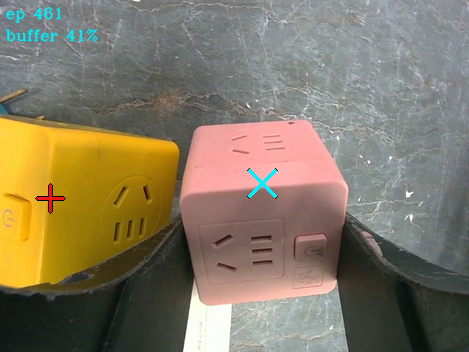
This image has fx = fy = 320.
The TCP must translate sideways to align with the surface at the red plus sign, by 65mm left.
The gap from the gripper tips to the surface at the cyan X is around 44mm.
